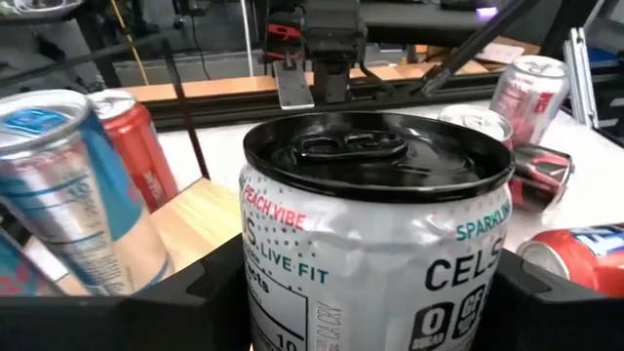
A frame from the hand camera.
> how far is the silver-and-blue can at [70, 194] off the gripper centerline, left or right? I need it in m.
left 0.125
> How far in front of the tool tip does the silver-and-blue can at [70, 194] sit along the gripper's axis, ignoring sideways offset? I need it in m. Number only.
0.039
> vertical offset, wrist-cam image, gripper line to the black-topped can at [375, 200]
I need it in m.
up 0.035
